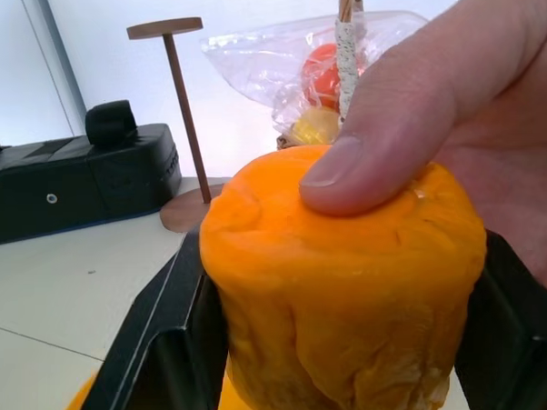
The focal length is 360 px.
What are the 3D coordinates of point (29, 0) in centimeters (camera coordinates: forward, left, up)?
(70.2, 48.3, 40.5)

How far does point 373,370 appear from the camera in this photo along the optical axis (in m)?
0.065

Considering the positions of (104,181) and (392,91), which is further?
(104,181)

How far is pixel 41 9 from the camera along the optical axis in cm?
71.1

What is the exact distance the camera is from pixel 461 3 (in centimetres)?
7.2

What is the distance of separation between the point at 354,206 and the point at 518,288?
3.1cm

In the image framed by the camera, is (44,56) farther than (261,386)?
Yes

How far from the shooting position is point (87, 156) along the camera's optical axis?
1.646 ft

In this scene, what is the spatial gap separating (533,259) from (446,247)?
60 millimetres

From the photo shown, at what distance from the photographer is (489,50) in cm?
6.6

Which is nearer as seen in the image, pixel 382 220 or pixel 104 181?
pixel 382 220

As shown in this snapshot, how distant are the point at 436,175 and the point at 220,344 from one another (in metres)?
0.054

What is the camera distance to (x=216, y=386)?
0.069 meters

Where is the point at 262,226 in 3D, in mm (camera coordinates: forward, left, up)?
(64, 2, -4)

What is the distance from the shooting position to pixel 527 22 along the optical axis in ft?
0.228

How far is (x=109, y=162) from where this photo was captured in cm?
50.8

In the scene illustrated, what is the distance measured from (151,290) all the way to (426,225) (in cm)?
5.0

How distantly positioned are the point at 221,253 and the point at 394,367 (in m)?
0.038

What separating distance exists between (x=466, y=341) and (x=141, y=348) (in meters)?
0.062

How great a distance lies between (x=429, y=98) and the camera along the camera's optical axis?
6.3 cm

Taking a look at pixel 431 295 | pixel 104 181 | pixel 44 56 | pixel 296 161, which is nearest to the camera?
pixel 431 295

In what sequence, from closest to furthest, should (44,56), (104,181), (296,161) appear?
1. (296,161)
2. (104,181)
3. (44,56)

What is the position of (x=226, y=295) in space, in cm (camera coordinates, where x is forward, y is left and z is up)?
(6.4, 0.8, -1.6)
